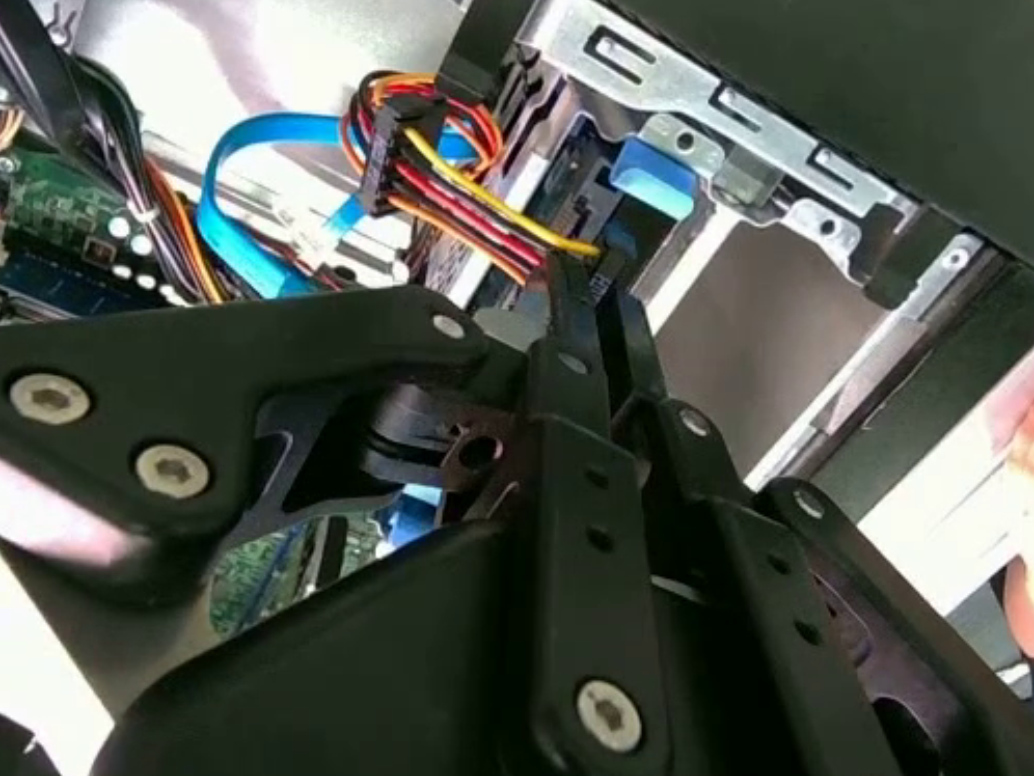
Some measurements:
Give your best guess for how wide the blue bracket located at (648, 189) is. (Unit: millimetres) 10 mm
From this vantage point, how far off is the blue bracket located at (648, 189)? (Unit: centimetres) 16 cm
